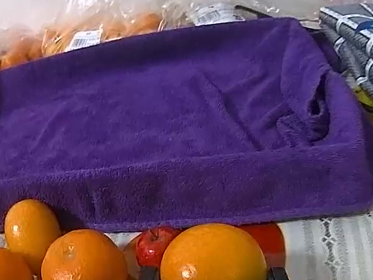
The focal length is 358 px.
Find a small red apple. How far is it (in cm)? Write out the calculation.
Pixel: (153, 246)
Endpoints: (138, 265), (163, 227)
Size in the image = √((163 − 138)² + (265 − 227)²) = 45 px
Real size ≈ 2.1 cm
Depth = focal length × real size / size in the image = 358 × 2.1 / 45 = 16.7 cm
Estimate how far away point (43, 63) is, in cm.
33.4
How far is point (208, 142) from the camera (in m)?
0.23
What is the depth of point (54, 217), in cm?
17.7
